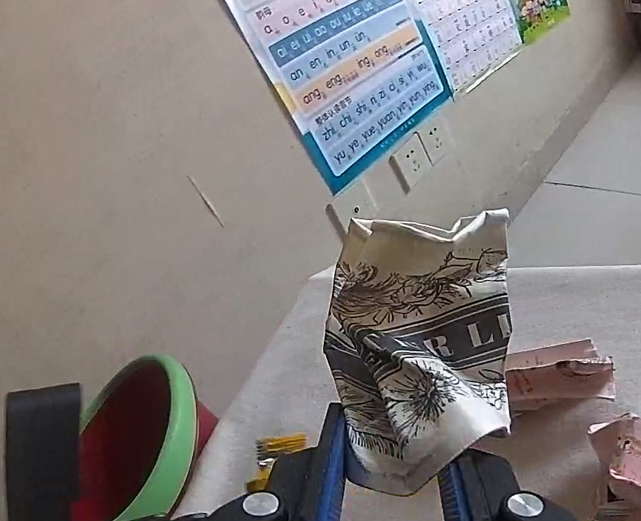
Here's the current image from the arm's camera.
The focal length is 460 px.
Comparing the surface at (263, 333) with the surface at (364, 500), the nearer to the camera is the surface at (364, 500).
The estimated depth of the surface at (66, 164) from the camera is 0.540 m.
When the surface at (472, 244) and the surface at (97, 404) are compared by distance to the camera, the closer is the surface at (472, 244).
The camera sees the surface at (166, 69) at a depth of 0.599 m.
The surface at (91, 16) appears at a camera distance of 0.514 m.
